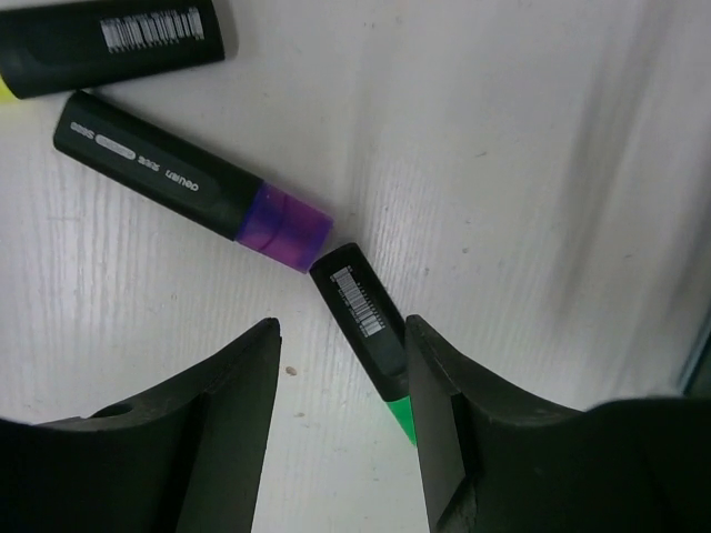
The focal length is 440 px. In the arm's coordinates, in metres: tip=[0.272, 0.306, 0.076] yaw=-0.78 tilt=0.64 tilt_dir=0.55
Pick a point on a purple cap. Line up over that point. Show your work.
Purple cap: at (282, 228)
Where the gripper would land: (329, 292)
Error right in the image ~ -0.018 m
Error up in the image ~ 0.029 m
Image right, in the arm's axes = (cos(yaw), sin(yaw)) = (cos(-0.78), sin(-0.78)) = (0.711, -0.703)
Image up, in the arm's axes = (-sin(yaw), cos(yaw)) = (0.703, 0.711)
Move = error right * image right + error up * image up = -0.018 * (0.711, -0.703) + 0.029 * (0.703, 0.711) = (0.008, 0.033) m
New position = tip + move = (0.272, 0.306) + (0.008, 0.033) = (0.280, 0.339) m
Length of the move = sqrt(0.008**2 + 0.033**2) = 0.034 m
Lined up before the move (within 0.02 m)? 0.034 >= 0.02, so no
